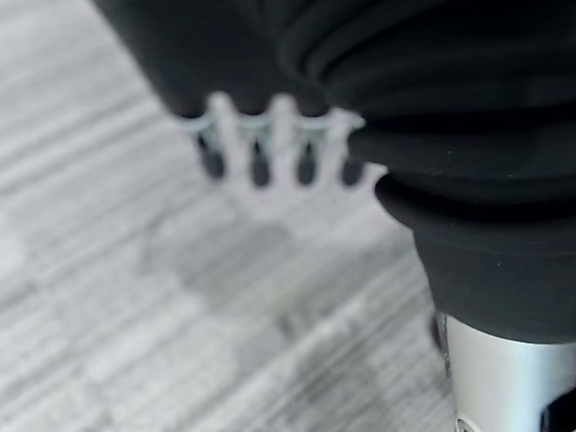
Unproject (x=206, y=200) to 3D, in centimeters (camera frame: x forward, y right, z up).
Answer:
(38.6, -9.9, 1.8)

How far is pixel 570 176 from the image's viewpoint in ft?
0.197

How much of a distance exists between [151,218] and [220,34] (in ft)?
1.031

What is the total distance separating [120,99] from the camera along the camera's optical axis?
447mm

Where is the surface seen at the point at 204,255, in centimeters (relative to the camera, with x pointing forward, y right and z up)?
(35.4, -9.5, -4.5)

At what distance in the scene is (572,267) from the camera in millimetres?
74

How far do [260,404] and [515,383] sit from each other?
0.255 meters

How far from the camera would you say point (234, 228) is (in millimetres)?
372

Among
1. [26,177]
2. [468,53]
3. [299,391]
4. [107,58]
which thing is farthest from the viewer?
[107,58]

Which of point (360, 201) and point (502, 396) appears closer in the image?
point (502, 396)

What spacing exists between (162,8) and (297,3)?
0.041m

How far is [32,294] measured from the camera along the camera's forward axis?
321 mm

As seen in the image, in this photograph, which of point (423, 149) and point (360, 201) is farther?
point (360, 201)

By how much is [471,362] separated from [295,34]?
114 mm

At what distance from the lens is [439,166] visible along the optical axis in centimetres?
6.4

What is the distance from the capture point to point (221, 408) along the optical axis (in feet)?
0.946

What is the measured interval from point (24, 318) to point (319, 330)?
295 mm

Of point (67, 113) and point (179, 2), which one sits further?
point (67, 113)

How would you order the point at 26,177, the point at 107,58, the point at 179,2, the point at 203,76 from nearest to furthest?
the point at 179,2
the point at 203,76
the point at 26,177
the point at 107,58

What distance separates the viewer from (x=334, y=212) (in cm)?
39.2

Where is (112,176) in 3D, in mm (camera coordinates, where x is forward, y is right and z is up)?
(391, -212, 47)

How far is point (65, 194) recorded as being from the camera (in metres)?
0.375

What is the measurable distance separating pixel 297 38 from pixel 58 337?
0.361 meters
